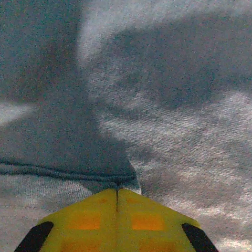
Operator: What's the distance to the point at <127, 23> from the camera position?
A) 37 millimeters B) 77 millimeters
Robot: B) 77 millimeters
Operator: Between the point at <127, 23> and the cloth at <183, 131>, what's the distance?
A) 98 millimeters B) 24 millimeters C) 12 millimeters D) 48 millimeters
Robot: D) 48 millimeters
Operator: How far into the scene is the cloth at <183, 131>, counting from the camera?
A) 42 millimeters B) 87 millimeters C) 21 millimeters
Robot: B) 87 millimeters
